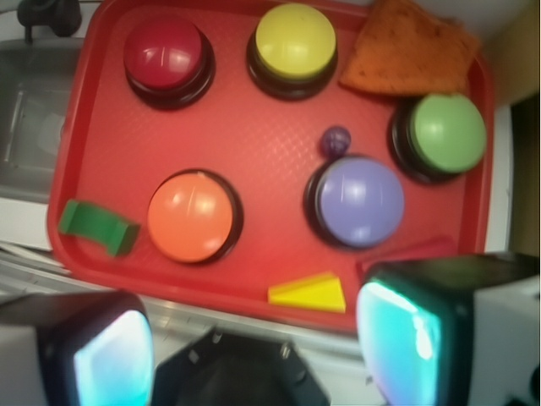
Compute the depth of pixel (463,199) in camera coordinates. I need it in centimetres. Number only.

25.6

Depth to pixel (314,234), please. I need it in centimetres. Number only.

25.3

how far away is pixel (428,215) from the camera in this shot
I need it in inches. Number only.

10.1

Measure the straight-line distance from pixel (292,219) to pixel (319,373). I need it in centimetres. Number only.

14.1

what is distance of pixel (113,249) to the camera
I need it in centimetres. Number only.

24.5

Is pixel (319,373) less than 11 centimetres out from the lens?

no

